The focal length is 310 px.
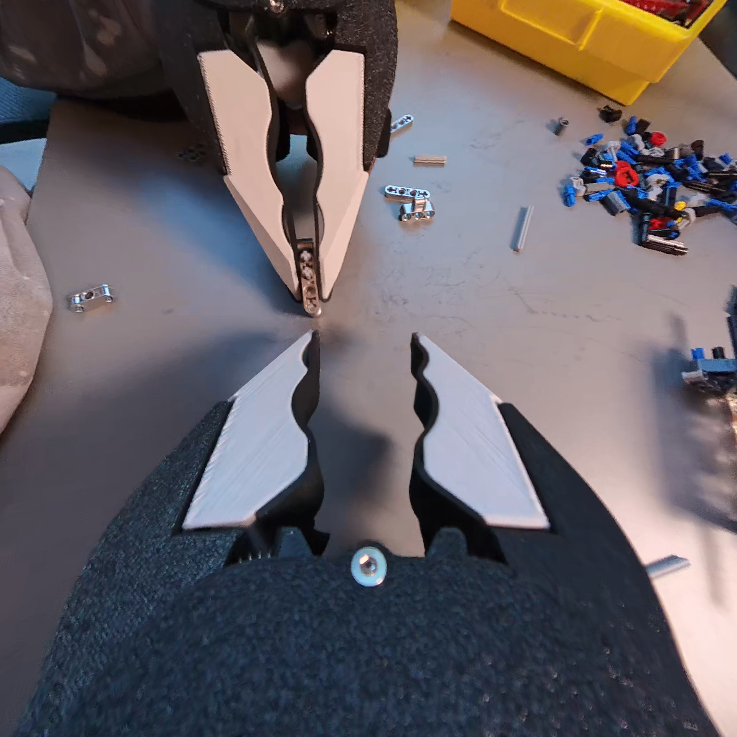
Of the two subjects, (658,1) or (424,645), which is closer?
(424,645)

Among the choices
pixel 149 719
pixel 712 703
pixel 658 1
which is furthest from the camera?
pixel 658 1

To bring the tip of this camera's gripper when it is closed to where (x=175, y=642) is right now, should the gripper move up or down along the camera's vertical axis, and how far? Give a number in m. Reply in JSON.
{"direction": "down", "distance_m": 0.053}

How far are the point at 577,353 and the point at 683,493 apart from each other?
0.085 meters

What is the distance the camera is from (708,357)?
18.5 cm

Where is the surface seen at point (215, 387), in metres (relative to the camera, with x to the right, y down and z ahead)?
(-0.084, 0.010, 0.169)

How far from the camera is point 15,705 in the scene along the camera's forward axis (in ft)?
0.401

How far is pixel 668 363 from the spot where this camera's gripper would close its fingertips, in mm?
180

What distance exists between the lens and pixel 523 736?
0.120 ft

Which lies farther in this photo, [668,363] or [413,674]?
[668,363]

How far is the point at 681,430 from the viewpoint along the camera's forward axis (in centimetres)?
17.0

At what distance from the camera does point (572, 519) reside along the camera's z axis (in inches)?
2.47

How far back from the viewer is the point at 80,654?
45mm

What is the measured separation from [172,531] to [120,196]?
0.250 metres

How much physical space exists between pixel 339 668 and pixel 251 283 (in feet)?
0.625

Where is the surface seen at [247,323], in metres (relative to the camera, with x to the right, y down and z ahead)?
(-0.072, -0.027, 0.183)

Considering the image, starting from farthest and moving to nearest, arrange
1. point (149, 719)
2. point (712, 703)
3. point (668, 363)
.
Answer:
point (668, 363) → point (712, 703) → point (149, 719)

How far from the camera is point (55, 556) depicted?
14.0 cm

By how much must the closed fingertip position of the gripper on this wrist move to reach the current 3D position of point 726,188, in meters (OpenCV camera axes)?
(0.263, -0.118, 0.075)

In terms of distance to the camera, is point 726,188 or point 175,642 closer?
point 175,642

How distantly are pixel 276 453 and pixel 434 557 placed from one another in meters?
0.043

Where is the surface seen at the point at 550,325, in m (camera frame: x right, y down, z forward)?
(0.111, -0.026, 0.189)

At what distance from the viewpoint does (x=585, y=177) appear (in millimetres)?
223

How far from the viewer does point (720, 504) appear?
0.515 feet

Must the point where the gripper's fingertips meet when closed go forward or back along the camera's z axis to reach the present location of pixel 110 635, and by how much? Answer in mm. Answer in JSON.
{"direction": "back", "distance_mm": 105}

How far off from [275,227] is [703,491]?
252mm

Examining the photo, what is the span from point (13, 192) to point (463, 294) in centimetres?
29.4
